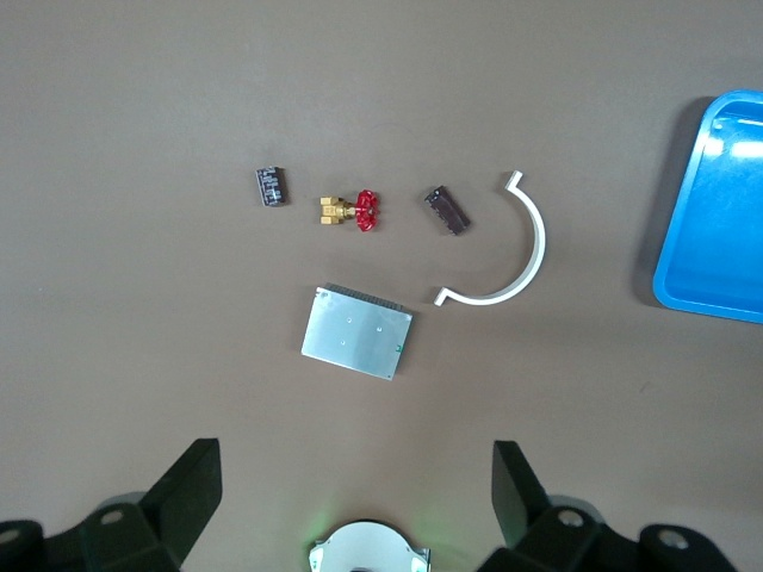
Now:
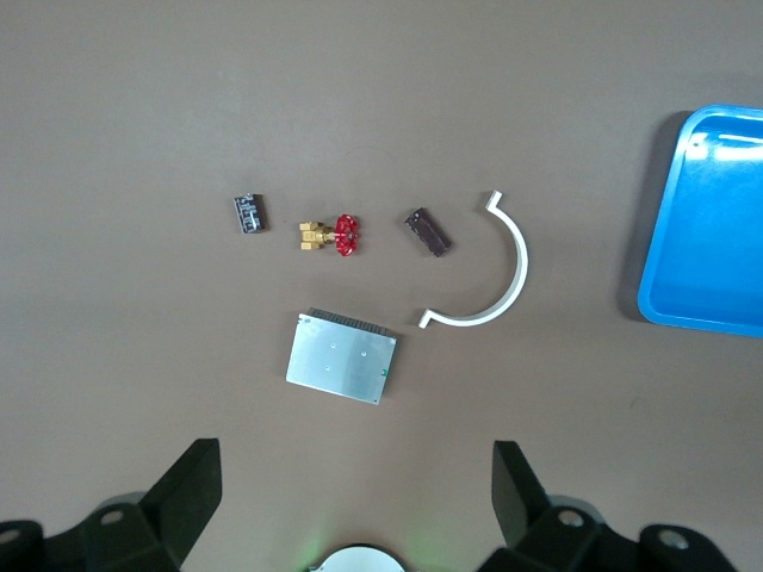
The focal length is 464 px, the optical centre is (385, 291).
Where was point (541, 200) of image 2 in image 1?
[561, 182]
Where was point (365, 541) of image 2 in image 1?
[372, 517]
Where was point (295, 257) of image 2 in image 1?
[314, 232]
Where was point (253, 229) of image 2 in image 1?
[274, 202]
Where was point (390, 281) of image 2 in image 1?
[407, 259]
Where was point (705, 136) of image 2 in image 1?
[727, 121]
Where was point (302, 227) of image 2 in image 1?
[322, 201]
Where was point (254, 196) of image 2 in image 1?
[276, 168]
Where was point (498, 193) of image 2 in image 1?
[519, 173]
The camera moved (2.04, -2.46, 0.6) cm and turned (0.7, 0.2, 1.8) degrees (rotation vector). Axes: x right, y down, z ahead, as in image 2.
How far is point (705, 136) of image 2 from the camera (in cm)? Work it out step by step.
Same point in image 1: (727, 121)
Lens distortion: small
Corrected for the turn = (727, 121) rotated by (-0.7, -0.2, -1.8) degrees = (718, 117)
Shift in y = 117 - 136 = -19 px
Pixels from centre = 117 - 291 = -174 px
Depth = (focal length * move down - pixels from centre * move ahead) / shift = (464 * (-2.46) - (-174) * 0.6) / (-19) = (-1141.44 - (-104.4)) / (-19) = -1037.04 / (-19) = 54.6 cm
